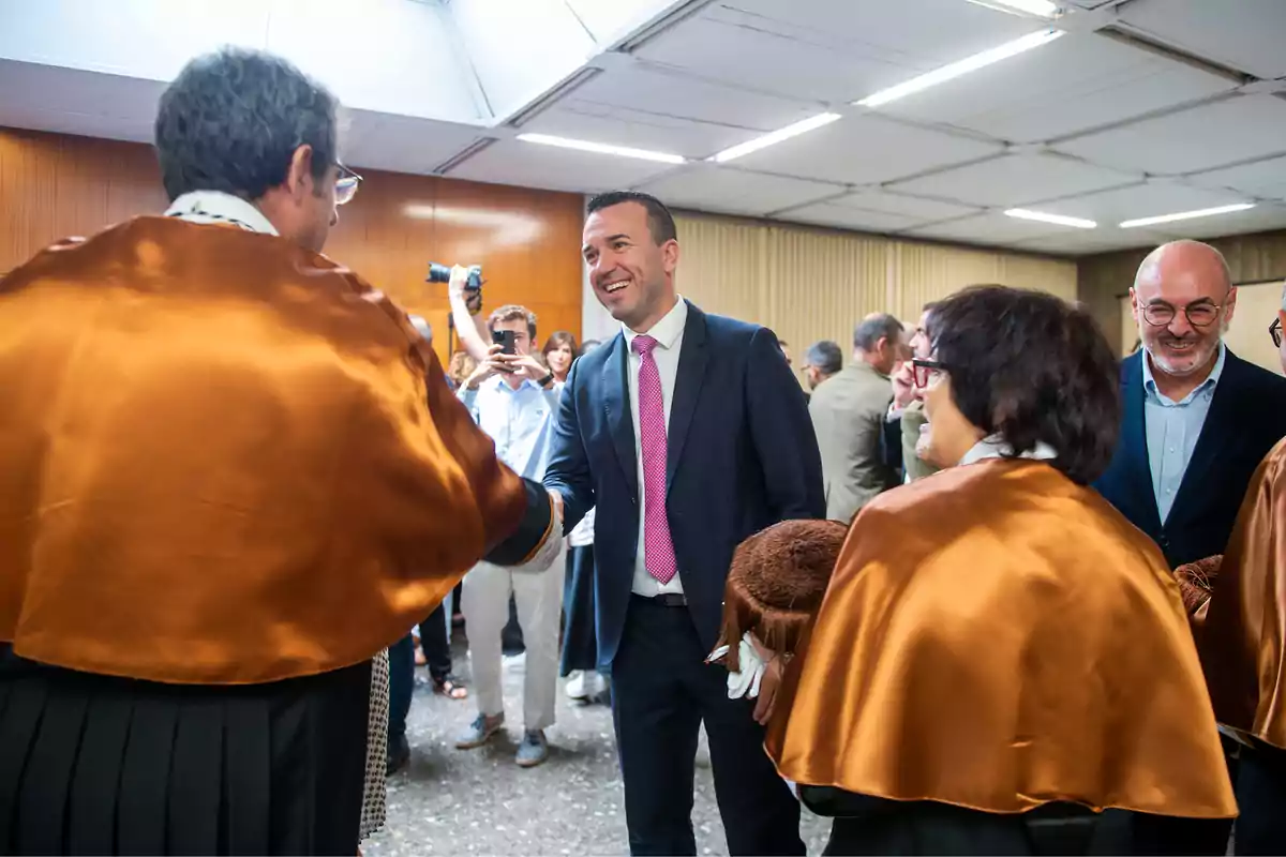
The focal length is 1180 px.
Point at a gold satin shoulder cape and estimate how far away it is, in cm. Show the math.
Position in the image: (1003, 656)
Edges: (818, 625), (1208, 697)
Size in the image = √((1208 − 818)² + (697 − 625)²) = 397 px
True size ≈ 52.6 cm
Distance from the camera = focal length × true size ÷ size in the image = 1180 × 52.6 ÷ 397 = 156.3 cm
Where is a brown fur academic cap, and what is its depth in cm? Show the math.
Position in the image: (778, 584)
Edges: (726, 663), (823, 521)
Size in the image = √((823 − 726)² + (663 − 521)²) = 172 px
True size ≈ 26.1 cm
Distance from the camera = focal length × true size ÷ size in the image = 1180 × 26.1 ÷ 172 = 179.1 cm
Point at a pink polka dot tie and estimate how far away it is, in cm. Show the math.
Position in the image: (654, 468)
Edges: (645, 336), (661, 581)
Size in the image = √((661 − 645)² + (581 − 336)²) = 246 px
True size ≈ 47.5 cm
Distance from the camera = focal length × true size ÷ size in the image = 1180 × 47.5 ÷ 246 = 227.8 cm
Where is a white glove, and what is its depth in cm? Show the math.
Position in the image: (547, 545)
Edges: (532, 572), (561, 497)
Size in the image = √((561 − 532)² + (572 − 497)²) = 80 px
True size ≈ 12.3 cm
Distance from the camera = focal length × true size ÷ size in the image = 1180 × 12.3 ÷ 80 = 181.4 cm
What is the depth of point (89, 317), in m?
1.475
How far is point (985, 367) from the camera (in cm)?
166.3
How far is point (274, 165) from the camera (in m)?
1.616
